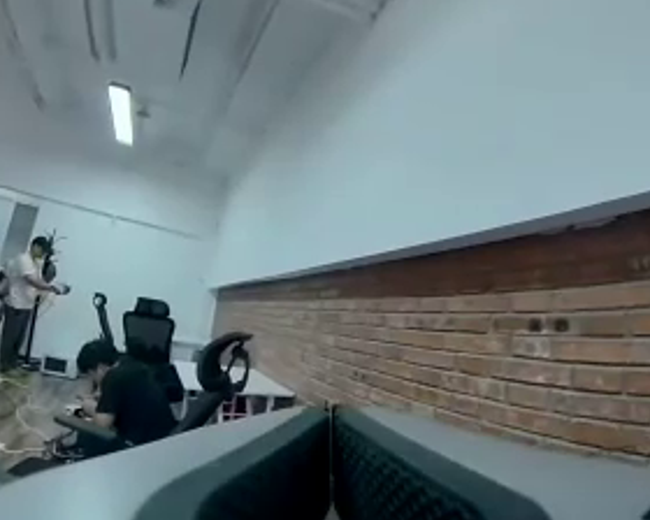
- depth reading for the surface at (270, 103) (cm): 317
- depth reading for the surface at (77, 219) (cm): 421
- depth reading for the surface at (576, 244) (cm): 75
- depth reading for the surface at (112, 42) (cm): 205
- depth reading for the surface at (451, 321) (cm): 107
- depth reading for the surface at (140, 279) (cm): 452
